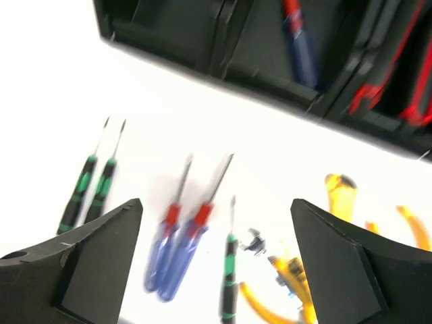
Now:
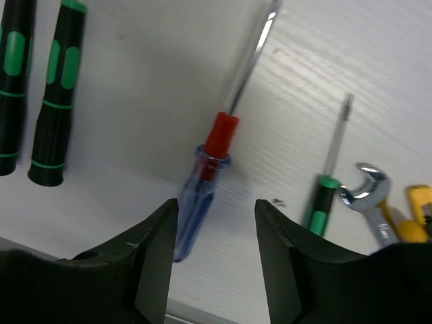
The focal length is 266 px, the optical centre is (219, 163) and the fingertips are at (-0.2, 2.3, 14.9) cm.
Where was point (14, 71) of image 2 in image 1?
[82, 189]
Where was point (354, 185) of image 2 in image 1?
[248, 241]
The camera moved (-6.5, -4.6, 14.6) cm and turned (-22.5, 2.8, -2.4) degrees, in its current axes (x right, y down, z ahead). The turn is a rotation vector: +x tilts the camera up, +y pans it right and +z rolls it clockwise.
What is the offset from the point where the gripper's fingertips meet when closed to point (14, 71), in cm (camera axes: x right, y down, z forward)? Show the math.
Same point in image 1: (82, 189)
Lens distortion: small
Corrected for the turn = (82, 189) rotated by (22.5, -2.8, 2.4) degrees = (60, 75)
Parallax in x = 60 - 14 = 46 px
Pixels from centre = 60 - 219 = -159 px
Depth = (focal length * move right - pixels from centre * move ahead) / parallax = (266 * (-6.5) - (-159) * 14.6) / 46 = (-1729 - (-2321.4)) / 46 = 592.4 / 46 = 12.9 cm
Right of the camera ~ -10.1 cm
Down from the camera ~ -4.5 cm
Offset = (right, down, depth) - fingertips = (-10.1, -4.5, 12.9) - (-0.2, 2.3, 14.9) = (-9.9, -6.8, -2.0) cm
Would closing now pinch that exact spot? no
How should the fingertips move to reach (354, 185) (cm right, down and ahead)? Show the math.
Same point in image 1: (248, 241)
Lens distortion: small
Corrected for the turn = (248, 241) rotated by (22.5, -2.8, 2.4) degrees = (233, 135)
Parallax in x = 233 - 354 = -121 px
Pixels from centre = 233 - 219 = 14 px
Depth = (focal length * move right - pixels from centre * move ahead) / parallax = (266 * (-6.5) - 14 * 14.6) / (-121) = (-1729 - 204.4) / (-121) = -1933.4 / (-121) = 16.0 cm
Right of the camera = (x - centre x) * depth / focal length = (354 - 219) * 16.0 / 266 = 8.1 cm
Down from the camera = (y - centre y) * depth / focal length = (185 - 163) * 16.0 / 266 = 1.3 cm
Offset = (right, down, depth) - fingertips = (8.1, 1.3, 16.0) - (-0.2, 2.3, 14.9) = (8.3, -1.0, 1.1) cm
Would closing now pinch that exact spot? no
